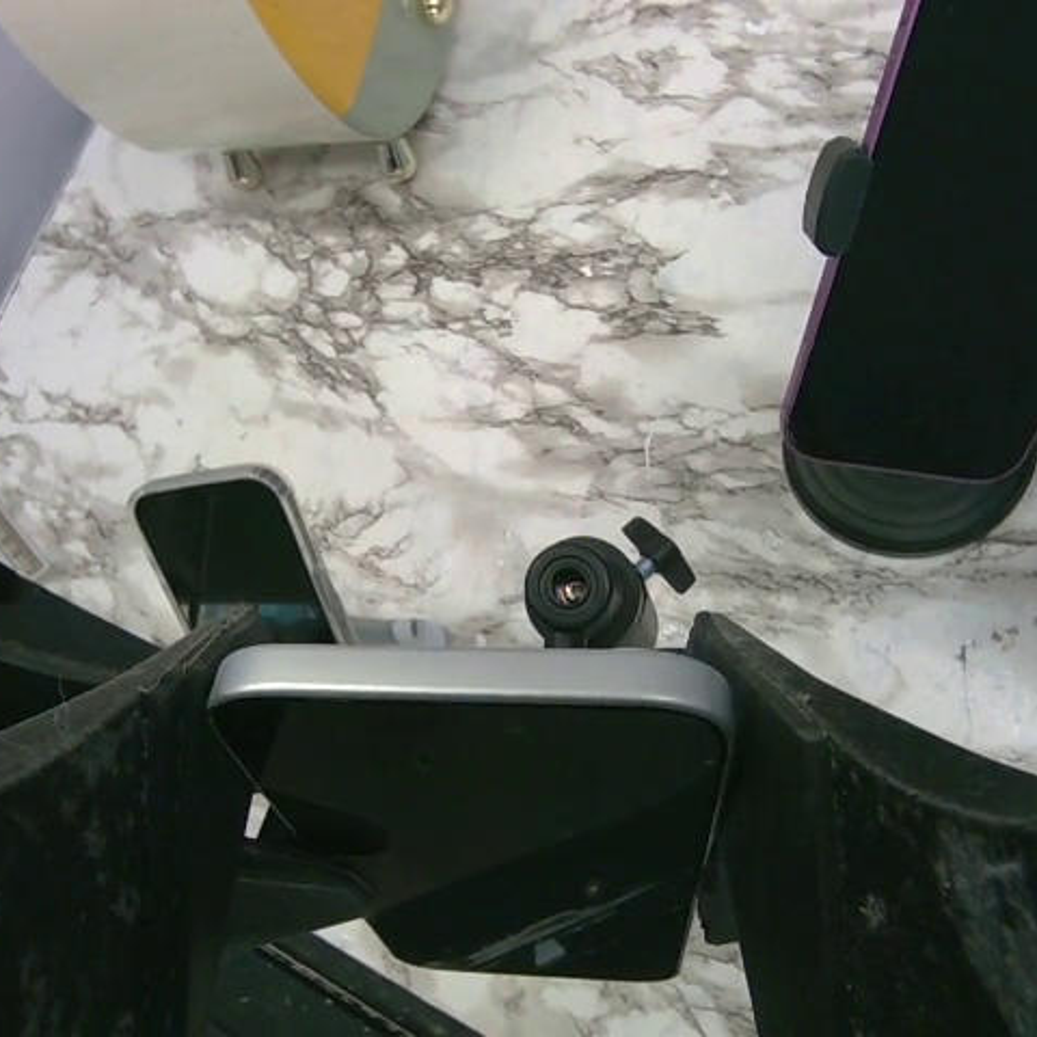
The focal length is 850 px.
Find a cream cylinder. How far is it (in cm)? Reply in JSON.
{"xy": [169, 74], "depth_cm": 44.7}
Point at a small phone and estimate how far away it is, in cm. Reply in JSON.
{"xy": [227, 539], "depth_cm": 34.2}
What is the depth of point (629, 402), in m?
0.465
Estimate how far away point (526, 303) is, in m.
0.503
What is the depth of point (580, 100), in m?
0.530
